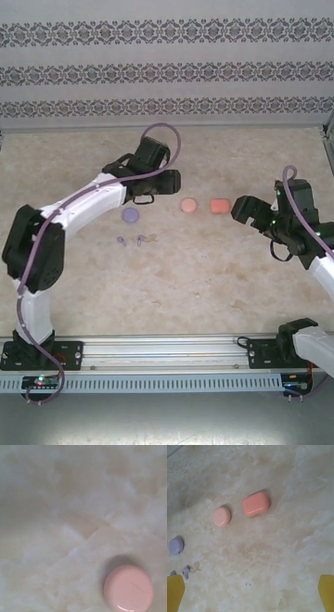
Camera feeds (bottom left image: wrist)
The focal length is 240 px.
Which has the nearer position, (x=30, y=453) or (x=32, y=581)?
(x=32, y=581)

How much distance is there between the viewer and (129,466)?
0.895ft

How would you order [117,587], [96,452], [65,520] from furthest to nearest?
1. [96,452]
2. [65,520]
3. [117,587]

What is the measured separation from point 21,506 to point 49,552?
52 mm

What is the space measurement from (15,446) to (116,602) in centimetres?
18.4

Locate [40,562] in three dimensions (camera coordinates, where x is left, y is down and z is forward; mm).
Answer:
(41, 32, 224)

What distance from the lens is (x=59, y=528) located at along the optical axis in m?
0.237

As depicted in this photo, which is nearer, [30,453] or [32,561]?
[32,561]

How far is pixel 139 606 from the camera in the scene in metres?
0.215

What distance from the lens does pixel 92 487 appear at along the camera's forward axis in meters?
0.256

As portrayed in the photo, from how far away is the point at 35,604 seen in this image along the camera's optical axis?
0.214 meters

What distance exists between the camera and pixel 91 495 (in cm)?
25.3

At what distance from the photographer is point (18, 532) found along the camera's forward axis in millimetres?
227

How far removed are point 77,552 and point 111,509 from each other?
6.2 cm

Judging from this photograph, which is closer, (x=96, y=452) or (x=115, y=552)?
(x=115, y=552)

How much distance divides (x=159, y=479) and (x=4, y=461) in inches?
6.77

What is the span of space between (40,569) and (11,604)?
0.039 metres

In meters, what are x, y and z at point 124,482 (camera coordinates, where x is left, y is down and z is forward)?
(-0.047, -0.052, 0.266)

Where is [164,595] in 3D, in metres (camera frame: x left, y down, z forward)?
(-0.086, 0.072, 0.244)

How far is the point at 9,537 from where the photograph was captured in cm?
22.4

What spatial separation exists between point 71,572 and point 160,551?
10.2cm

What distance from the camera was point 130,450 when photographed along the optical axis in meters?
0.278

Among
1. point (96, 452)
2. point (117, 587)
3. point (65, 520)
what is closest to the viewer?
point (117, 587)
